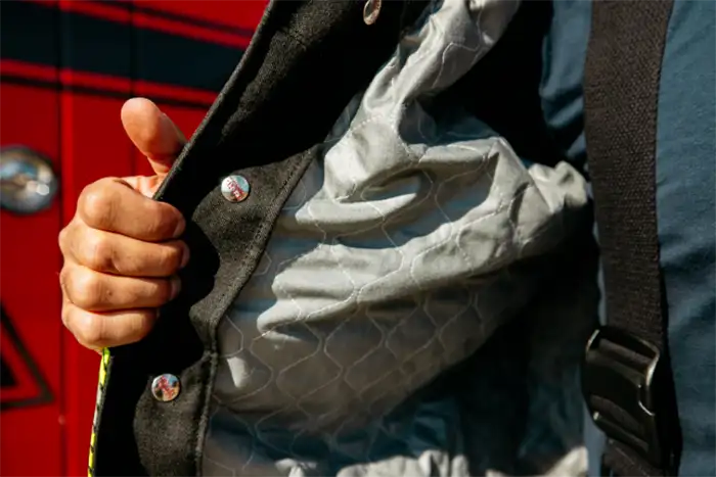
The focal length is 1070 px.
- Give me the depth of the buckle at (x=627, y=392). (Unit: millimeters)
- Depth: 494mm.
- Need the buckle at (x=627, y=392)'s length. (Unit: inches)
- 2.8in or so.
